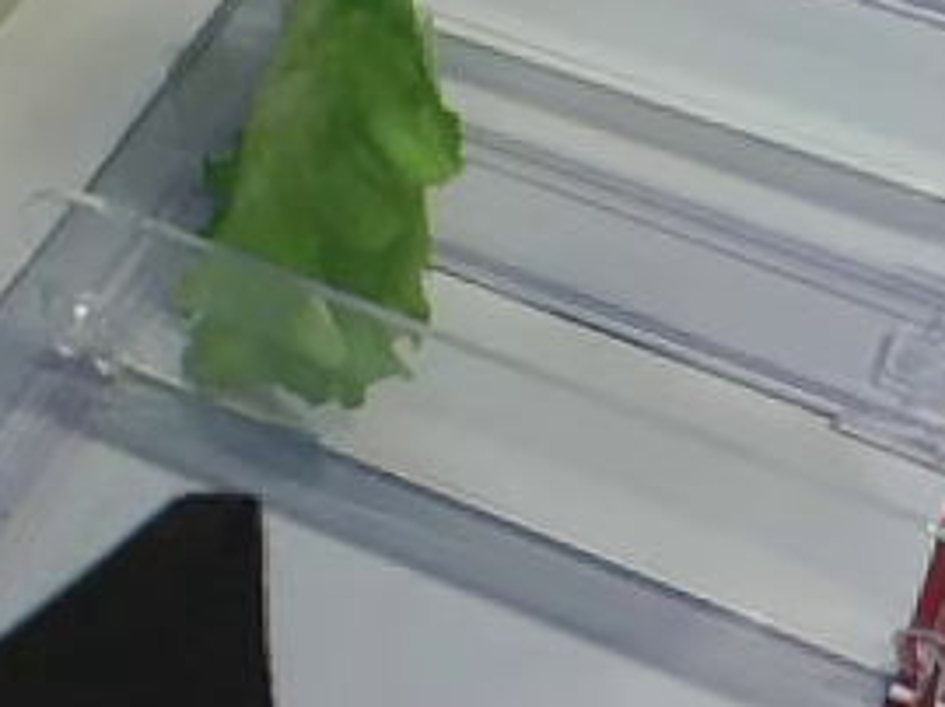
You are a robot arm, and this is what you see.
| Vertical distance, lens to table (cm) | 28.2 |
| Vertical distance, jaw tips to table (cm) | 16.8 |
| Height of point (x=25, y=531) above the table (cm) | 0.0 |
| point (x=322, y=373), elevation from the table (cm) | 2.3 |
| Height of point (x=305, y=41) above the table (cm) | 6.6 |
